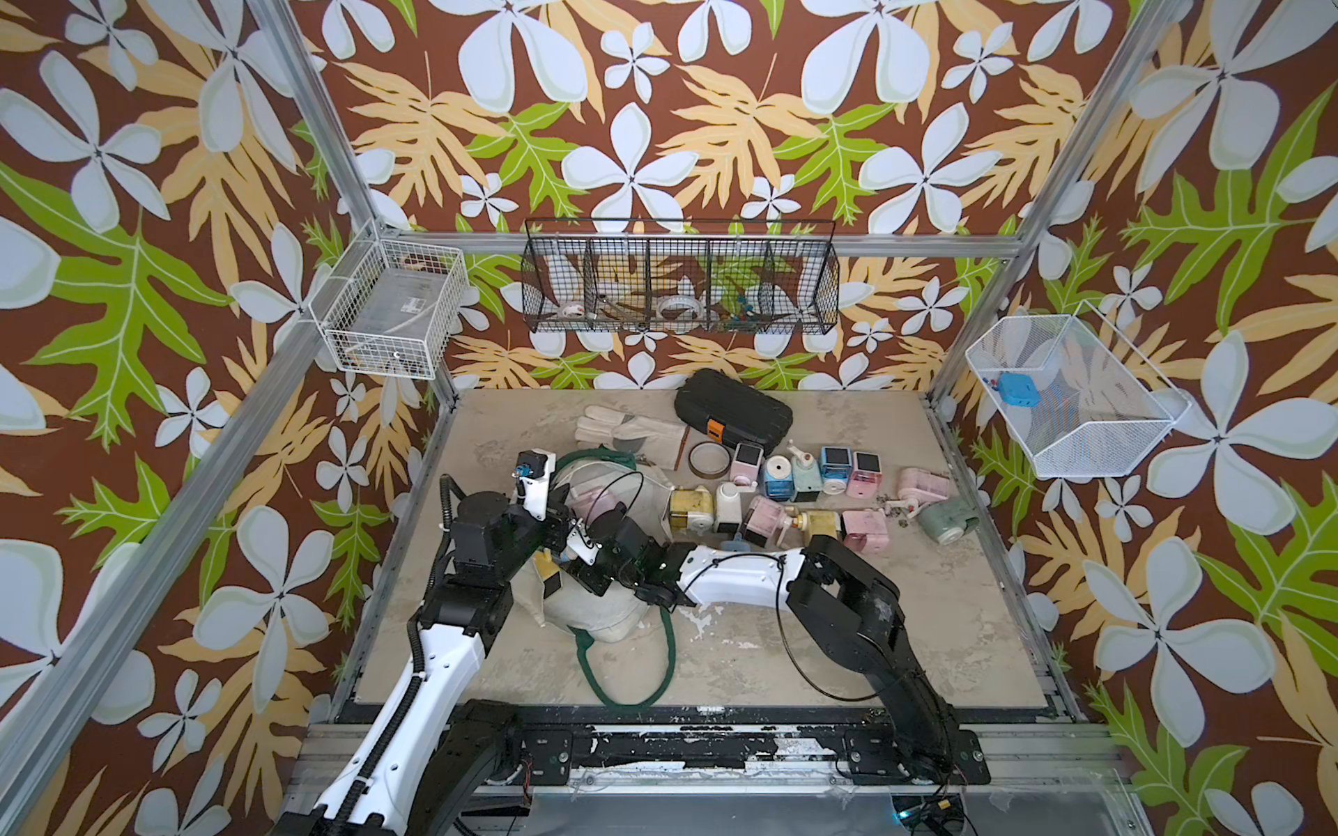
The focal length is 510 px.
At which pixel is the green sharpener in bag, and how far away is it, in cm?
(947, 520), 96.1 cm
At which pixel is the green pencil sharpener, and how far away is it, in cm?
(807, 488), 100.0 cm
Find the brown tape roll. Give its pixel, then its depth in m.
(708, 460), 1.111 m
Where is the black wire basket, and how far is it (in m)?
(667, 276), 0.995 m
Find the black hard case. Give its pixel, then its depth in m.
(729, 409), 1.129 m
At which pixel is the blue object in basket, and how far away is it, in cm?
(1014, 389), 87.6 cm
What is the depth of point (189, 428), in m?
0.579
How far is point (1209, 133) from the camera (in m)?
0.640
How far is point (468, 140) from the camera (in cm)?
82.9
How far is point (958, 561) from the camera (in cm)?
96.7
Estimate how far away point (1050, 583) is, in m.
0.902
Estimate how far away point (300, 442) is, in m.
0.765
